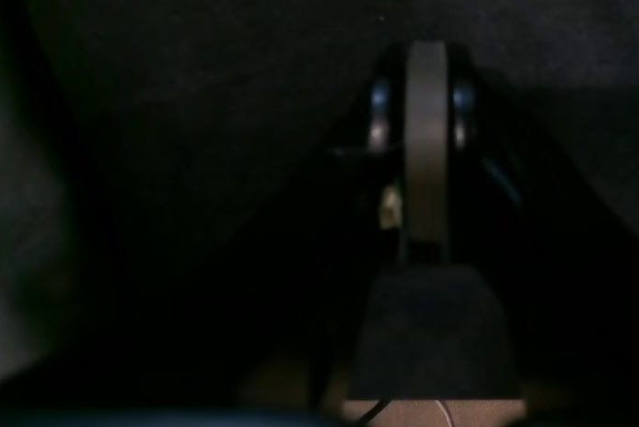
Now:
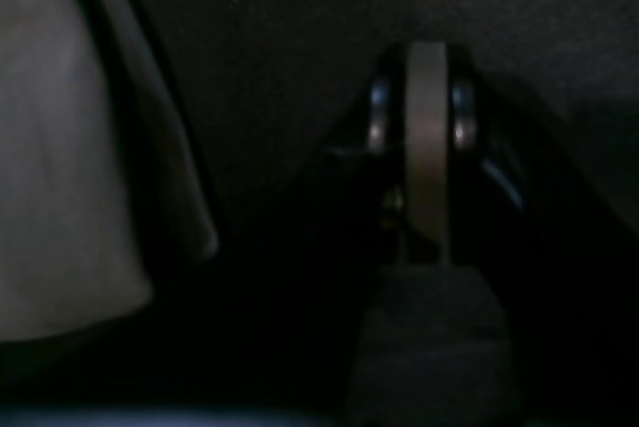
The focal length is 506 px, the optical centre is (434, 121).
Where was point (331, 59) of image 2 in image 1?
out of view
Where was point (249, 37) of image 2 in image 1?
out of view
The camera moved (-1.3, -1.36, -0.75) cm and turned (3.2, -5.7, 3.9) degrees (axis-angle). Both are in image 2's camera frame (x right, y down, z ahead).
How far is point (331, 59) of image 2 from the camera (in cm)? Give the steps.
Same point in image 1: out of view, so can't triangulate
Depth by eye ~ 16.7 cm
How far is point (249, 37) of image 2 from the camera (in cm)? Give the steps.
Same point in image 1: out of view, so can't triangulate
Depth by eye ~ 17.4 cm
